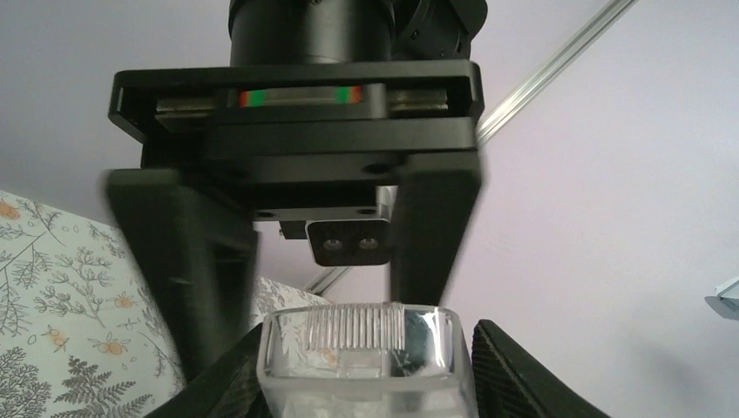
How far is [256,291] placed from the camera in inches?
23.36

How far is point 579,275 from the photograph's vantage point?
62.0 cm

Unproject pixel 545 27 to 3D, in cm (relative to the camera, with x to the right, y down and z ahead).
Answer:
(33.4, -35.5, 71.2)

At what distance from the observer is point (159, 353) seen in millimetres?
361

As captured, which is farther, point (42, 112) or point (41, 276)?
point (42, 112)

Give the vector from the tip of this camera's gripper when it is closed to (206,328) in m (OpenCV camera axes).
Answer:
(-0.052, 0.001, 0.017)

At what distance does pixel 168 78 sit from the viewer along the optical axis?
9.8 cm

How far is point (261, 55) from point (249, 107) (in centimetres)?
2.2

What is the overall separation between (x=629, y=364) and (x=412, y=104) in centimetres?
63.3

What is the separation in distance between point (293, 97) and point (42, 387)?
312mm

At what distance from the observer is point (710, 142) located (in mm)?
599

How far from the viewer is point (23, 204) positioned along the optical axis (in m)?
0.367

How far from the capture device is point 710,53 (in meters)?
0.649

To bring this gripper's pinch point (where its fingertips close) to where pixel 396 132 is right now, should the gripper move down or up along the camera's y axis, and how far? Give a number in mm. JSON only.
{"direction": "up", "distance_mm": 53}

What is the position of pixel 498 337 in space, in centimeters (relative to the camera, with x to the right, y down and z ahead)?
(2.7, 2.6, 7.8)

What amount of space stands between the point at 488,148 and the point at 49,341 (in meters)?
0.744

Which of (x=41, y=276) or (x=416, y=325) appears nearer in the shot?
(x=416, y=325)

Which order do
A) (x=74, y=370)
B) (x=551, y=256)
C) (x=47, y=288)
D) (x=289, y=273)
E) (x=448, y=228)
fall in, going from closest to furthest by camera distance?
(x=448, y=228)
(x=74, y=370)
(x=47, y=288)
(x=551, y=256)
(x=289, y=273)

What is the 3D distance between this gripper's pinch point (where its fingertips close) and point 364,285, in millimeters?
729

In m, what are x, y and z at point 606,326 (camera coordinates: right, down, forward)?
(0.366, 0.178, 0.575)

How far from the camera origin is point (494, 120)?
0.788 meters

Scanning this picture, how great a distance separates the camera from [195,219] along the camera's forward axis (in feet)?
0.319

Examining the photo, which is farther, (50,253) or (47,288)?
(50,253)

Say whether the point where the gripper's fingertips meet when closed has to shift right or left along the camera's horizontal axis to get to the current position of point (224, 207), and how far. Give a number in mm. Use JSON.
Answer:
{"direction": "left", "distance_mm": 43}

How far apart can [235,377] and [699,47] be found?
0.912 meters

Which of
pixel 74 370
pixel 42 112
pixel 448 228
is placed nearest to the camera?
pixel 448 228

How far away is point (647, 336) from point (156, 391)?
639mm
